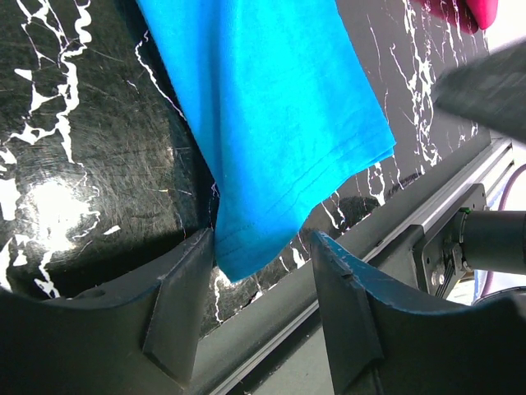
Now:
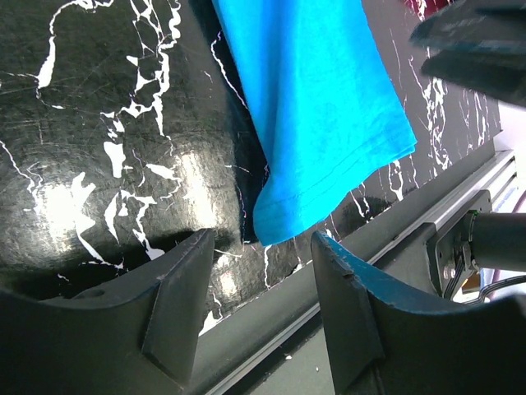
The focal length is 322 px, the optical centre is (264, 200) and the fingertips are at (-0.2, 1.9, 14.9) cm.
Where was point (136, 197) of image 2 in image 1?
[37, 241]
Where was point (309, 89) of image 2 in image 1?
[263, 92]
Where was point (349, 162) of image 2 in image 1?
[315, 173]
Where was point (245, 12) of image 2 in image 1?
[175, 6]
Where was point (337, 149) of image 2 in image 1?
[299, 159]
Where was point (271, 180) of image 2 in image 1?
[223, 204]
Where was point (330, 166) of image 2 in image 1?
[290, 181]
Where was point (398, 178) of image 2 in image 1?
[379, 181]
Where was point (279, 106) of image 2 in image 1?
[221, 117]
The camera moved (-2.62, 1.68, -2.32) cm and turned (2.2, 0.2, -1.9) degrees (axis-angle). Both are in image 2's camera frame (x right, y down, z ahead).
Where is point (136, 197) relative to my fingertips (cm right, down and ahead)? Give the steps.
Match in image 1: (37, 241)
Lens distortion: small
Without the rotation = (37, 241) rotated by (-2.2, -0.2, 1.9) degrees = (33, 246)
Disparity in x = 33 - 136 = -103 px
Pixels from centre = 33 - 264 = -231 px
Depth = (focal length * move right - pixels from centre * move ahead) / disparity = (322 * (-2.62) - (-231) * (-2.32)) / (-103) = (-843.64 - 535.92) / (-103) = -1379.56 / (-103) = 13.4 cm
Right of the camera = (x - centre x) * depth / focal length = (136 - 264) * 13.4 / 322 = -5.3 cm
Down from the camera = (y - centre y) * depth / focal length = (197 - 200) * 13.4 / 322 = -0.1 cm
From the fingertips = (right, down, depth) - fingertips = (-5.3, -0.1, 13.4) - (-0.2, 1.9, 14.9) = (-5.1, -2.0, -1.5) cm
Is that point where the fingertips would close? no
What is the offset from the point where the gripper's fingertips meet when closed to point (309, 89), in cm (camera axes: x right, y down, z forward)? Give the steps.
Match in image 1: (263, 92)
Lens distortion: small
Without the rotation = (263, 92) rotated by (-2.2, -0.2, 1.9) degrees = (265, 106)
Disparity in x = 265 - 309 = -44 px
Pixels from centre = 265 - 264 = 1 px
Depth = (focal length * move right - pixels from centre * move ahead) / disparity = (322 * (-2.62) - 1 * (-2.32)) / (-44) = (-843.64 - (-2.32)) / (-44) = -841.32 / (-44) = 19.1 cm
Right of the camera = (x - centre x) * depth / focal length = (309 - 264) * 19.1 / 322 = 2.7 cm
Down from the camera = (y - centre y) * depth / focal length = (89 - 200) * 19.1 / 322 = -6.6 cm
From the fingertips = (right, down, depth) - fingertips = (2.7, -6.6, 19.1) - (-0.2, 1.9, 14.9) = (2.9, -8.5, 4.2) cm
Is that point where the fingertips would close? no
